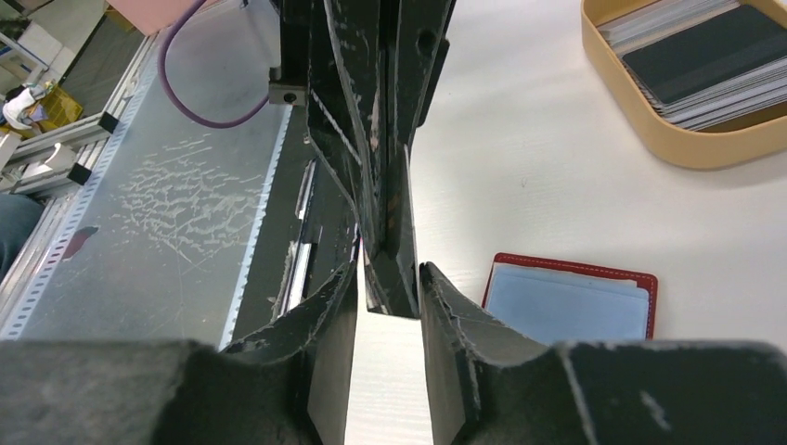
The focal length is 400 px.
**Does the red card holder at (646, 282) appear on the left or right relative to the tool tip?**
Right.

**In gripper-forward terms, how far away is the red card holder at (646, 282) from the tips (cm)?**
5 centimetres.

